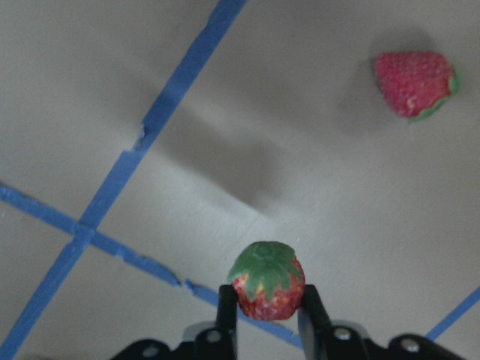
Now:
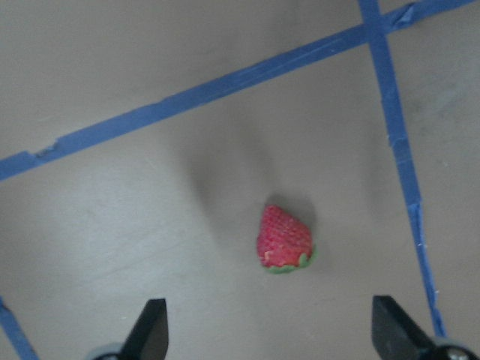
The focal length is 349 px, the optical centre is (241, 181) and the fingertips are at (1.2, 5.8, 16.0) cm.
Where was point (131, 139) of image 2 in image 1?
[206, 78]
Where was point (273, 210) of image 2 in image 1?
[386, 58]
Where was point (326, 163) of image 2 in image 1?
out of view
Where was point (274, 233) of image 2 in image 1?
[406, 77]
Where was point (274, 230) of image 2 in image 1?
[404, 74]
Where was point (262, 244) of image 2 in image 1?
[398, 95]
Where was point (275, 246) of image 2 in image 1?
[415, 88]
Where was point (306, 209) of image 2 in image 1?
[415, 37]
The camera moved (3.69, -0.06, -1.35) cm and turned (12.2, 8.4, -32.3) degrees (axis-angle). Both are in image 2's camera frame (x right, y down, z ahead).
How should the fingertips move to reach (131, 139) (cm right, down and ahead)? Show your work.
In image 1: (206, 78)
Lens distortion: small
Corrected for the turn = (206, 78) rotated by (-12.2, -8.4, 32.3) degrees = (198, 134)
Shift in x = 198 - 131 = 67 px
Pixels from centre = 198 - 241 = -43 px
Depth = (focal length · move right - pixels from centre · move ahead) / shift = (349 · 3.69 - (-43) · (-1.35)) / 67 = (1287.81 - 58.05) / 67 = 1229.76 / 67 = 18.4 cm
Right of the camera = (x - centre x) · depth / focal length = (131 - 241) · 18.4 / 349 = -5.8 cm
Down from the camera = (y - centre y) · depth / focal length = (139 - 181) · 18.4 / 349 = -2.2 cm
From the fingertips = (right, down, depth) - fingertips = (-5.8, -2.2, 18.4) - (1.2, 5.8, 16.0) = (-7.0, -8.0, 2.4) cm
Would closing now pinch that exact spot? no
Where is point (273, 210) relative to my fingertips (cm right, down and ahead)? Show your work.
In image 1: (386, 58)
Lens distortion: small
Corrected for the turn = (386, 58) rotated by (-12.2, -8.4, 32.3) degrees = (348, 212)
Shift in x = 348 - 273 = 75 px
Pixels from centre = 348 - 241 = 107 px
Depth = (focal length · move right - pixels from centre · move ahead) / shift = (349 · 3.69 - 107 · (-1.35)) / 75 = (1287.81 - (-144.45)) / 75 = 1432.26 / 75 = 19.1 cm
Right of the camera = (x - centre x) · depth / focal length = (273 - 241) · 19.1 / 349 = 1.8 cm
Down from the camera = (y - centre y) · depth / focal length = (210 - 181) · 19.1 / 349 = 1.6 cm
From the fingertips = (right, down, depth) - fingertips = (1.8, 1.6, 19.1) - (1.2, 5.8, 16.0) = (0.6, -4.2, 3.1) cm
Would closing now pinch that exact spot? no
